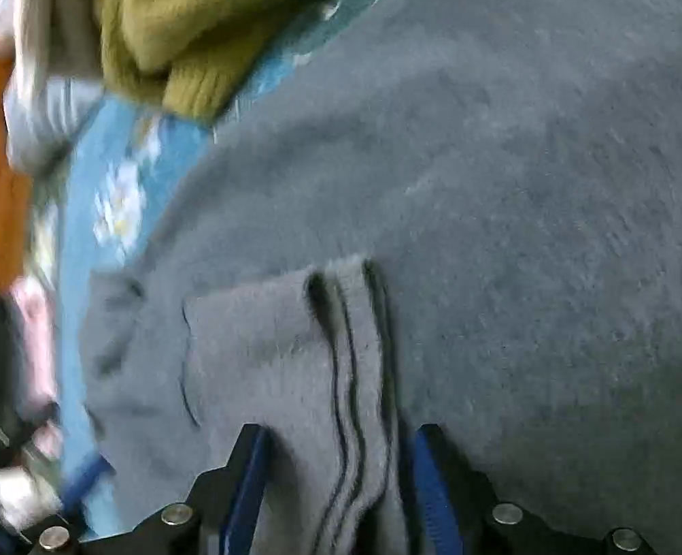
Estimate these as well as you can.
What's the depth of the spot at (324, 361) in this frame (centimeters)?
~11.5 centimeters
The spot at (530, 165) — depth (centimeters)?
~9.2 centimeters
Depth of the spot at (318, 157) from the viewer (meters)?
~0.136 meters
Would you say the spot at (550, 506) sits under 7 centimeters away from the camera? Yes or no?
No
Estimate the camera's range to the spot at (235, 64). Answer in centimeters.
~20.9 centimeters
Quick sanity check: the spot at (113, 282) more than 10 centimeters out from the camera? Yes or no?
Yes
